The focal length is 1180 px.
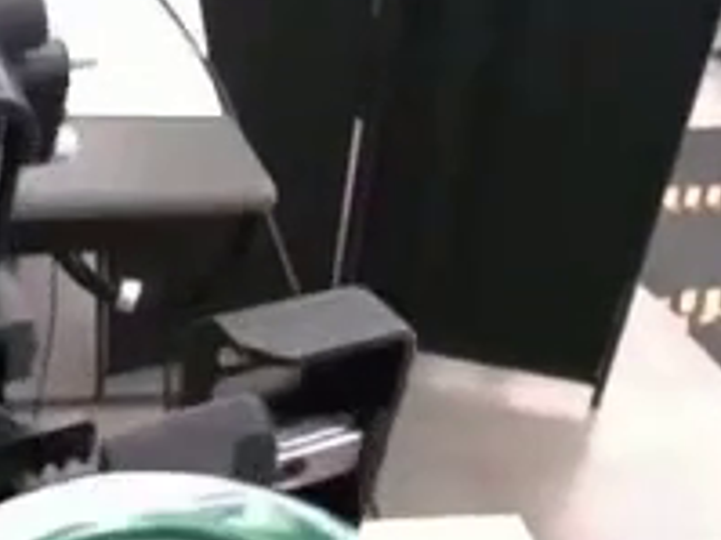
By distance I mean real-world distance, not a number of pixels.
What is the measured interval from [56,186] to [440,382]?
2011 mm

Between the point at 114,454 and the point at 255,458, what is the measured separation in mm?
22

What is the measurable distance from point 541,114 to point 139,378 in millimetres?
1023

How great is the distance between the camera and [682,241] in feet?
12.204

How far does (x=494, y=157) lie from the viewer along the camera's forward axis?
2507 millimetres

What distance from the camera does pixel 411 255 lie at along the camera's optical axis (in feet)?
8.698

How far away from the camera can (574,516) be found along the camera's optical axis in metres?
2.452

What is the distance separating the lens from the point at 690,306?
3368mm

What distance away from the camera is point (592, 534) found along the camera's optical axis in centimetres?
241.1

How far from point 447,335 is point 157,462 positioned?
2.578m

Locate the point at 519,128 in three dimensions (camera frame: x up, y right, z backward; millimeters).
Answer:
(270, 293, -2469)

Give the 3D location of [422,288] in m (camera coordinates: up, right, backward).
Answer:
(-0.044, 0.120, -2.679)

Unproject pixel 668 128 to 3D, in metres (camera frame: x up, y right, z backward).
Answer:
(0.256, 0.554, -2.417)

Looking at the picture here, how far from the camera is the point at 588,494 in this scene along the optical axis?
2.525 m

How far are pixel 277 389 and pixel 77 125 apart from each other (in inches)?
32.49

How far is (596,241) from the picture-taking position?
2562 millimetres

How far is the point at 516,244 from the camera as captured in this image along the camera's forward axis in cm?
259.7

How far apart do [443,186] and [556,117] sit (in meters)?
0.260
